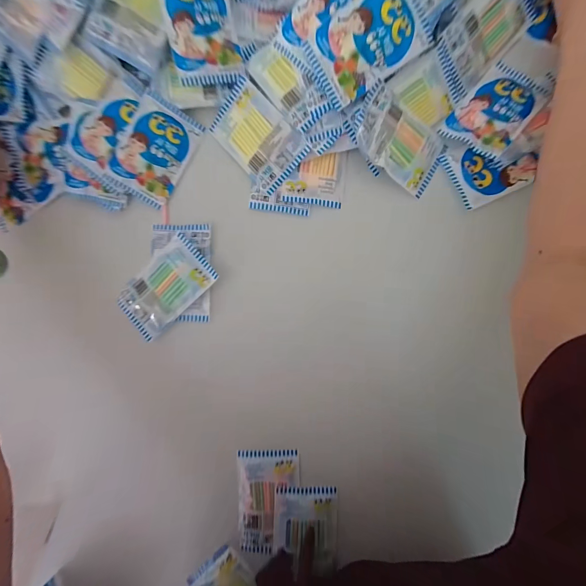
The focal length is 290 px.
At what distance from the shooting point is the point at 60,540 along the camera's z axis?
32.3cm

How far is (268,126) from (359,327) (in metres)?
0.24

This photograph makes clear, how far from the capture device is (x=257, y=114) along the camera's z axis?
0.30 meters

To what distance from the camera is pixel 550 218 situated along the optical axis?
0.22 metres

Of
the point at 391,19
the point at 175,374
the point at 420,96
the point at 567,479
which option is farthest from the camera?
the point at 175,374

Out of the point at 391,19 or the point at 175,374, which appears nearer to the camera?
the point at 391,19

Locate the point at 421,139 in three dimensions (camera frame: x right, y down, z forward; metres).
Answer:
(0.128, -0.153, 0.293)

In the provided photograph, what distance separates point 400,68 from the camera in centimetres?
27.4

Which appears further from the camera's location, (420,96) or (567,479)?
(420,96)

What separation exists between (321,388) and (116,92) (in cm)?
38.9

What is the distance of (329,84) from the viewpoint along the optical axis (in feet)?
0.89

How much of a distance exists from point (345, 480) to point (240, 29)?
473 mm

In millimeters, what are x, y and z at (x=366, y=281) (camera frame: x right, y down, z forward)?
(85, -14, 338)

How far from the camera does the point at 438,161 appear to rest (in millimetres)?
305

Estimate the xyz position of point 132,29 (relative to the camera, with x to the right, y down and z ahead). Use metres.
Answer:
(-0.152, -0.249, 0.278)

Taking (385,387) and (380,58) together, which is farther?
(385,387)

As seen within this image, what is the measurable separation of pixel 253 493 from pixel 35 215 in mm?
389

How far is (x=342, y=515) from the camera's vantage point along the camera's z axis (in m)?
0.30

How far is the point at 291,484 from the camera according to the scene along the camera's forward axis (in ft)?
1.00

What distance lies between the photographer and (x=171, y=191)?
320 mm

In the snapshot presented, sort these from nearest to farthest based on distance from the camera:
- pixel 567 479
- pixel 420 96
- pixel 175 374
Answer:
pixel 567 479, pixel 420 96, pixel 175 374

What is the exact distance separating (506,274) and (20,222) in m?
0.52

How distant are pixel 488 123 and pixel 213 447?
0.51 metres
